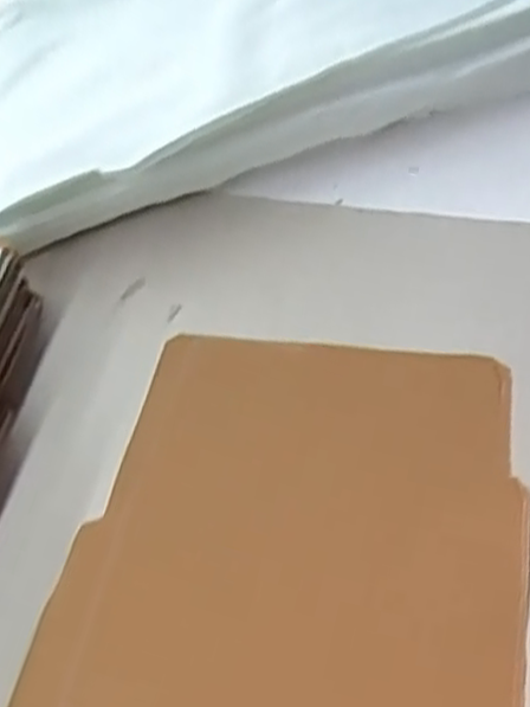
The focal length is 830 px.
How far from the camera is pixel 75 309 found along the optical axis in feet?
1.494

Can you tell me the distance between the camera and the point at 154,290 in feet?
1.511

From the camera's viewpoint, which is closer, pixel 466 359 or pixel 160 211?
pixel 466 359

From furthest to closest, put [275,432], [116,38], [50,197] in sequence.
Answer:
[116,38] → [50,197] → [275,432]

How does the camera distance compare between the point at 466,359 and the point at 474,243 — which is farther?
the point at 474,243

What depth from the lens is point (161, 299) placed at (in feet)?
1.502

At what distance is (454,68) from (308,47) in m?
0.090

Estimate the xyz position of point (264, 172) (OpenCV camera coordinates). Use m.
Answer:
(0.001, -0.102, 0.495)

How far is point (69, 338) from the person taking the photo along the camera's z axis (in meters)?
0.445

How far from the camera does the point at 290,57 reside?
529 millimetres

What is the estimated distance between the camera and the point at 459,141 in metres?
0.523

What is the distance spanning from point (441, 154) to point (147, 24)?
18.9cm

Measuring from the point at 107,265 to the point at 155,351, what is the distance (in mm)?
61

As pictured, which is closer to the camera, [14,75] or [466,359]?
[466,359]

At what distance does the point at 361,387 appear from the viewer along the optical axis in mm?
406

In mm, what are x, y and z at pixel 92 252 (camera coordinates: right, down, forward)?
(-93, -53, 473)

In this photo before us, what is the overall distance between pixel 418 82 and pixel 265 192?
4.52 inches

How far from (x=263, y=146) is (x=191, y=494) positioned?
212mm

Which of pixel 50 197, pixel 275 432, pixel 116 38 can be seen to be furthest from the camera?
pixel 116 38

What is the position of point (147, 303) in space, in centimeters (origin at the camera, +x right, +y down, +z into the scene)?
(-6.2, -2.5, 45.6)

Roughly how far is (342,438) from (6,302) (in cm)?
17.7

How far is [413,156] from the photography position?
1.674ft

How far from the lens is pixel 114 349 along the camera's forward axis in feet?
1.448
